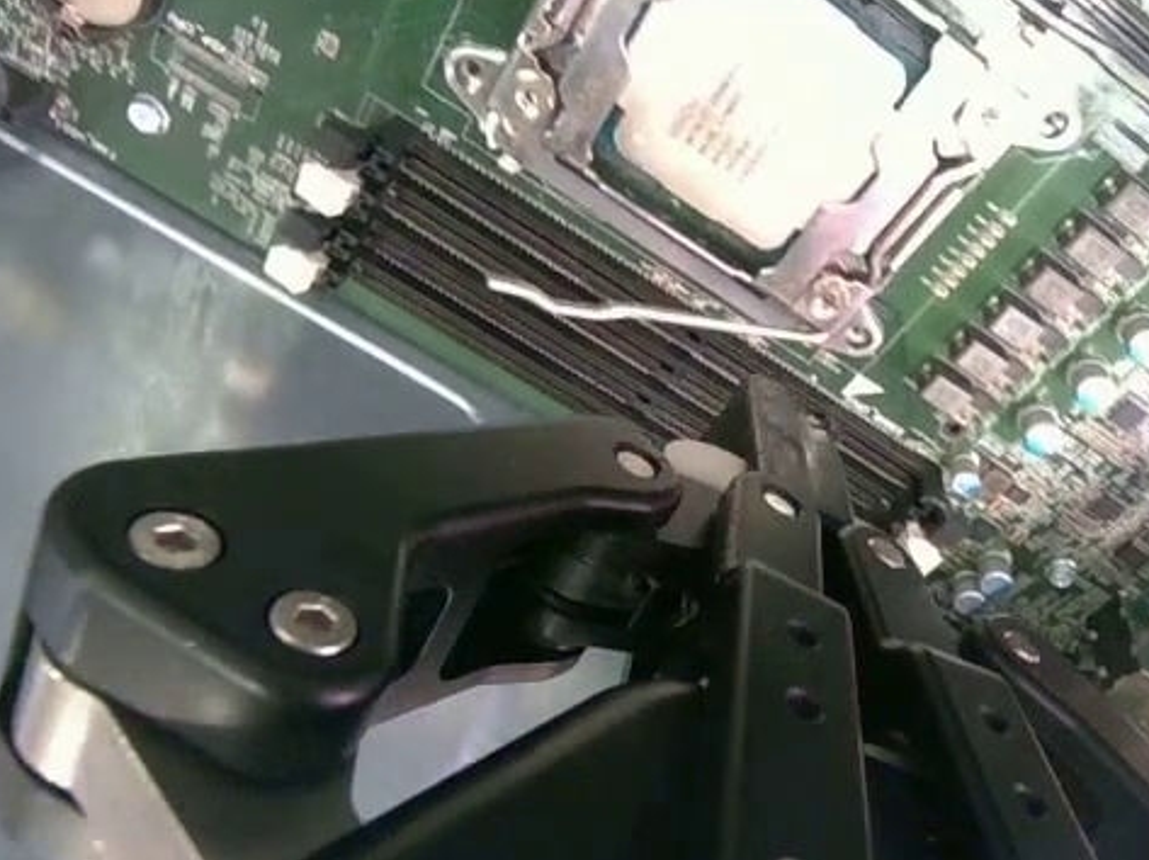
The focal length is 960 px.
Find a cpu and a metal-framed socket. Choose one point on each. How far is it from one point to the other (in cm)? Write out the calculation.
Cpu: at (754, 103), depth: about 17.4 cm
Metal-framed socket: at (569, 18), depth: about 17.0 cm
Gap across the image: about 3.6 cm
Depth gap = 17.4 - 17.0 = 0.4 cm
Total distance = sqrt(gap across the image^2 + depth gap^2) = sqrt(3.6^2 + 0.4^2) = 3.6 cm
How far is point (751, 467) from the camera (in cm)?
13.3
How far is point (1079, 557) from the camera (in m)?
0.241
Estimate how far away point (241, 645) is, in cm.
6.5
